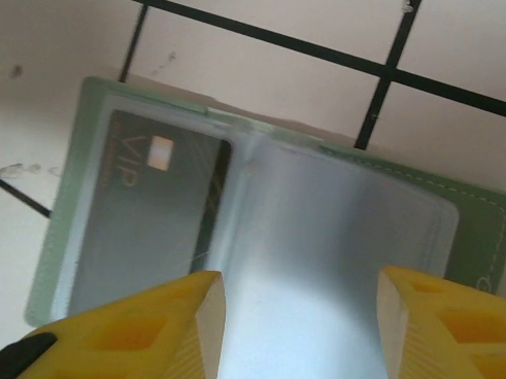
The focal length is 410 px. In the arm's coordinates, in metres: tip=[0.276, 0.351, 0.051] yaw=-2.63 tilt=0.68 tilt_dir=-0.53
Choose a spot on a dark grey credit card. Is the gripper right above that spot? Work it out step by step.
Dark grey credit card: pixel (163, 171)
Going straight down, the gripper lands at: (340, 263)
Offset right in the picture ≈ -0.060 m
Offset up in the picture ≈ 0.029 m
Picture right, in the arm's axes = (cos(yaw), sin(yaw)) = (cos(-2.63), sin(-2.63)) = (-0.872, -0.490)
Picture up, in the arm's axes = (-sin(yaw), cos(yaw)) = (0.490, -0.872)
Move = offset right × picture right + offset up × picture up = -0.060 × (-0.872, -0.490) + 0.029 × (0.490, -0.872) = (0.067, 0.004) m
Goal = tip + move = (0.276, 0.351) + (0.067, 0.004) = (0.343, 0.355) m
Distance to move = √(0.067² + 0.004²) = 0.067 m
Lined up (within 0.02 m)? 0.067 ≥ 0.02, so no
